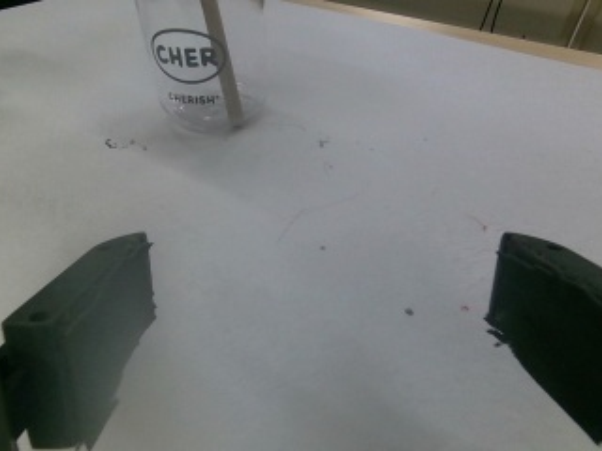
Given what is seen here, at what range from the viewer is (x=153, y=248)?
0.603 ft

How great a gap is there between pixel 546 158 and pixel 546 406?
6.08 inches

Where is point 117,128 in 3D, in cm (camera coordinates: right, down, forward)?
(-12.0, -6.3, 26.2)

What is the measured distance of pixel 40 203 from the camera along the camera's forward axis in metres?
0.206

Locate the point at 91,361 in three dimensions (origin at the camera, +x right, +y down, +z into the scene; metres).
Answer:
(-0.035, 0.023, 0.067)

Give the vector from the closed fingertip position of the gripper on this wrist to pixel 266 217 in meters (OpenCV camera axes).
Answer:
(-0.022, -0.011, 0.088)

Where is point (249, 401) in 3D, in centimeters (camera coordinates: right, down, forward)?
(-1.7, 5.8, 13.4)

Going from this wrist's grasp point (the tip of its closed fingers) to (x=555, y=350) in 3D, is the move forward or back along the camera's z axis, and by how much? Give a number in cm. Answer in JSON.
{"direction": "back", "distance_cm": 3.4}

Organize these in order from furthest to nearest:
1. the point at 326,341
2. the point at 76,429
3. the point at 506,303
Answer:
1. the point at 326,341
2. the point at 506,303
3. the point at 76,429

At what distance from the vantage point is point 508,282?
0.296 feet

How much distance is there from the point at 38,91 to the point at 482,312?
337 millimetres

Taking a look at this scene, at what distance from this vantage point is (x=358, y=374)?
0.141 m

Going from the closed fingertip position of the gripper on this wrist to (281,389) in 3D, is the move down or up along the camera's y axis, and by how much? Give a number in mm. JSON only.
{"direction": "down", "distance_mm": 49}

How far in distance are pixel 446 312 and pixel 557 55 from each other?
1.220 feet

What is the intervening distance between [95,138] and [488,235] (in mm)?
233

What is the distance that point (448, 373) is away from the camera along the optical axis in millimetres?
142

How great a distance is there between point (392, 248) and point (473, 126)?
12.7cm

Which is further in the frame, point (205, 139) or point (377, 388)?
point (205, 139)

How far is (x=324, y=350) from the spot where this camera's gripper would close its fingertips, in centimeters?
5.3

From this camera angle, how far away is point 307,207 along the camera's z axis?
20.6 cm

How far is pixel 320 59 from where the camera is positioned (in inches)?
13.60

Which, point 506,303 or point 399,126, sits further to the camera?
point 399,126

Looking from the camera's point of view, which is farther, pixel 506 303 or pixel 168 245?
pixel 168 245

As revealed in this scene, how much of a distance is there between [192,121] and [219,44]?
5.3cm

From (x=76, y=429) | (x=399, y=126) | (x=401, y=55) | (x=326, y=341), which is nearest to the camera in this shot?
(x=76, y=429)

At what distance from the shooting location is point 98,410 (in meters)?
0.070

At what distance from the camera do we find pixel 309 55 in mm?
350
